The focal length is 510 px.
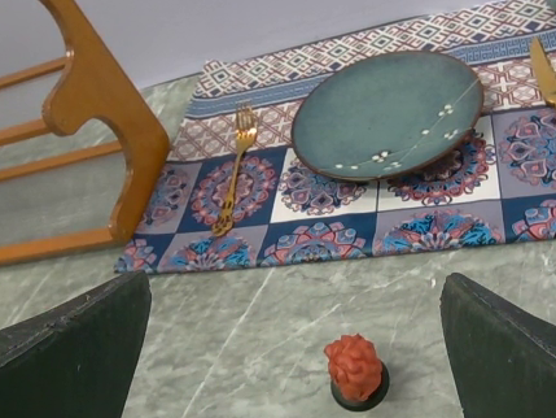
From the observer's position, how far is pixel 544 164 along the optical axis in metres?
0.46

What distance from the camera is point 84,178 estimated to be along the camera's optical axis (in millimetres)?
744

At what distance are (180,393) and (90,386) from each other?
1.193ft

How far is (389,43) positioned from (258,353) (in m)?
0.45

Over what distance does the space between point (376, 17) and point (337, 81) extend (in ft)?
0.56

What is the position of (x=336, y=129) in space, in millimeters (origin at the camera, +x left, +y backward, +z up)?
(-68, -586, 91)

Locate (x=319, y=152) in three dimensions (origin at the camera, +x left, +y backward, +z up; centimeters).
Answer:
(-4.6, -56.3, 6.2)

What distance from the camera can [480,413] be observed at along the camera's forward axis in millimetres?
110

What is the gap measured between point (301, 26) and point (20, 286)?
523 mm

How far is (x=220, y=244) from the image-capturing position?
54.6 cm

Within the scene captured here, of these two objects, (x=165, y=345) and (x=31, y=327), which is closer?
(x=31, y=327)

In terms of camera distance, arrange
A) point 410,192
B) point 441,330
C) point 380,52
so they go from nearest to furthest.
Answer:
point 441,330 < point 410,192 < point 380,52

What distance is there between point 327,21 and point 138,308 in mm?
689

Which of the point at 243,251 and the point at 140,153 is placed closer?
the point at 243,251

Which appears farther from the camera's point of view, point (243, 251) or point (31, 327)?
point (243, 251)

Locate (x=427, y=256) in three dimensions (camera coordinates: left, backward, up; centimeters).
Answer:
(-13.3, -44.5, -4.2)

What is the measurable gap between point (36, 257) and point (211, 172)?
248mm

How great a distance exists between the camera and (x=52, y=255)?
0.64m

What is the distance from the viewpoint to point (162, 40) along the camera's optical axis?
32.43 inches

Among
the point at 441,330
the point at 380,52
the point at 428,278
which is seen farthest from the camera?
the point at 380,52

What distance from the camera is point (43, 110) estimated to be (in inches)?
20.61

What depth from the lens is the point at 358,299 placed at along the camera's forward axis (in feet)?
1.46

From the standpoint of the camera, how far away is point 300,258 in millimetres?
491
